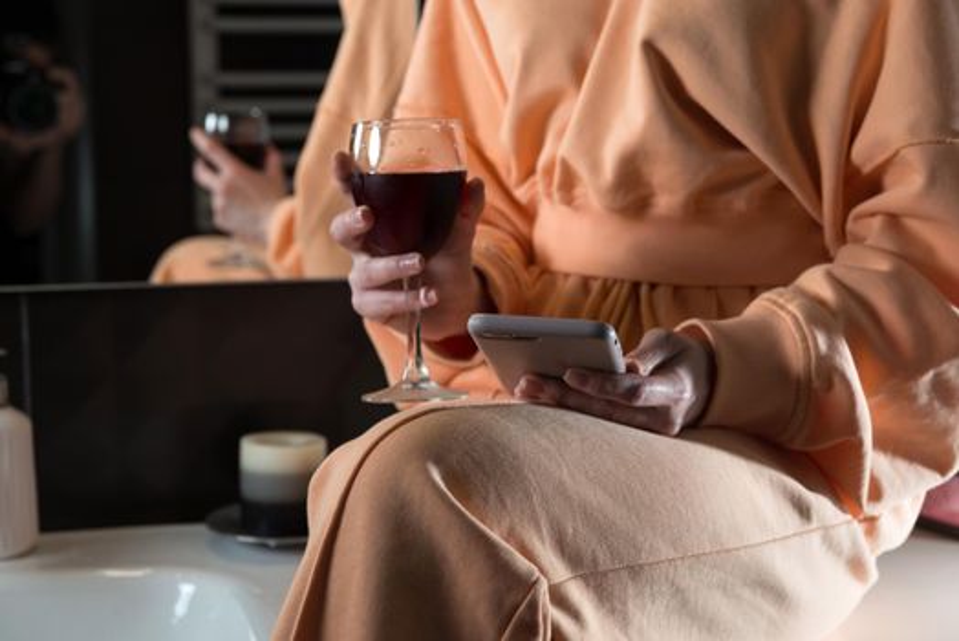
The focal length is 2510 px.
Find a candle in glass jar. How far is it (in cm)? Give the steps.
Location: (277, 480)
Edge pixels: (264, 535), (290, 433)
Apparent size = √((290 − 264)² + (535 − 433)²) = 105 px
Real size ≈ 8.3 cm
Distance from the camera = focal length × real size / apparent size = 2510 × 8.3 / 105 = 198.4 cm
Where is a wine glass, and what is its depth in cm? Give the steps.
Location: (409, 215)
Edge pixels: (409, 119), (412, 401)
Apparent size = √((412 − 409)² + (401 − 119)²) = 282 px
Real size ≈ 19.0 cm
Distance from the camera = focal length × real size / apparent size = 2510 × 19.0 / 282 = 169.1 cm
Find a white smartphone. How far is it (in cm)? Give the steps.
Location: (544, 345)
Edge pixels: (473, 339), (621, 350)
Apparent size = √((621 − 473)² + (350 − 339)²) = 148 px
Real size ≈ 9.3 cm
Distance from the camera = focal length × real size / apparent size = 2510 × 9.3 / 148 = 157.7 cm
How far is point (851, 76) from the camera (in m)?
1.737
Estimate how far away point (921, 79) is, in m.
1.711
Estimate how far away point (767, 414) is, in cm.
165.8
